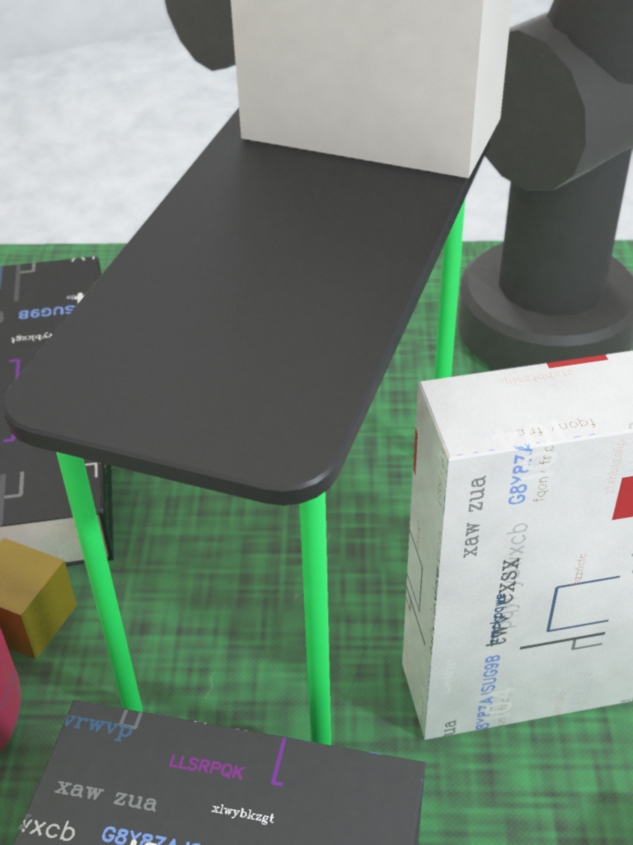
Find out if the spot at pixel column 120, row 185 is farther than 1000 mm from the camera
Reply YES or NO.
YES
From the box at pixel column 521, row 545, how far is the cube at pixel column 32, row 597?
Best guess: 222 mm.
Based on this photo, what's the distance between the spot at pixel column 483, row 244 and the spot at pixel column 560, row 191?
About 166 mm, straight-line.
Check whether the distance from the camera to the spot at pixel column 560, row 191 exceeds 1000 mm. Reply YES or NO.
NO
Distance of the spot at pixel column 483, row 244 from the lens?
Close to 731 mm.
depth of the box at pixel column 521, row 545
Roughly 388 mm from the viewpoint.
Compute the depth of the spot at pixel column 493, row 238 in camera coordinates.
Roughly 2155 mm from the viewpoint.
